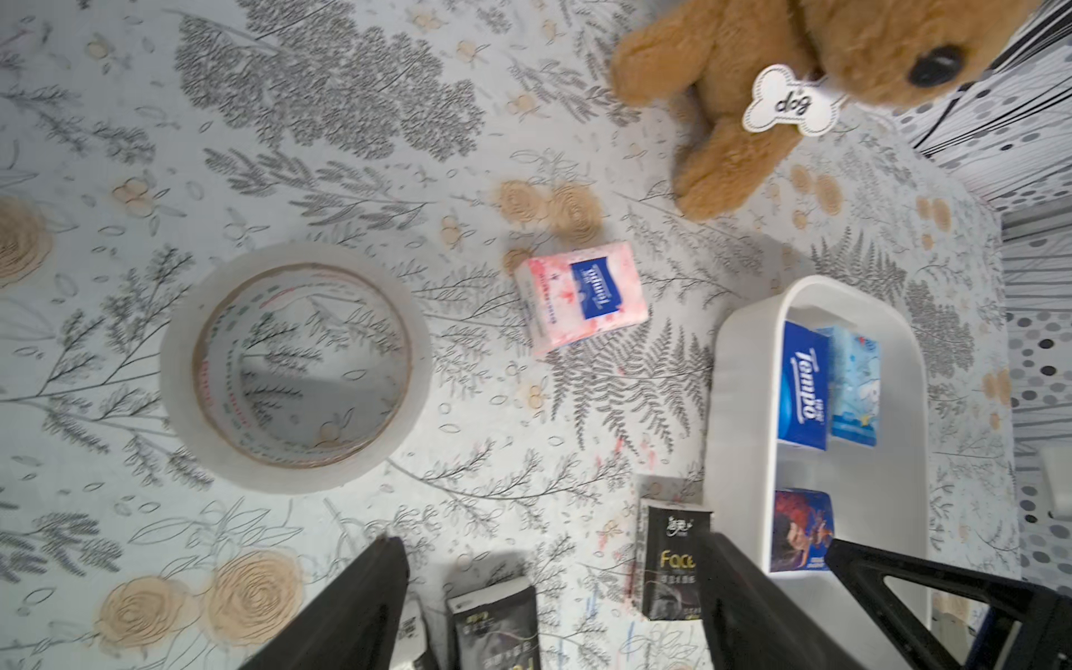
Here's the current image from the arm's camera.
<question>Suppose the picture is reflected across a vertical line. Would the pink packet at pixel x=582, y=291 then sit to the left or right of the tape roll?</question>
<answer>left</answer>
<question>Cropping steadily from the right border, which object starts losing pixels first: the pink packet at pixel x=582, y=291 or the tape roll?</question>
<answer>the pink packet</answer>
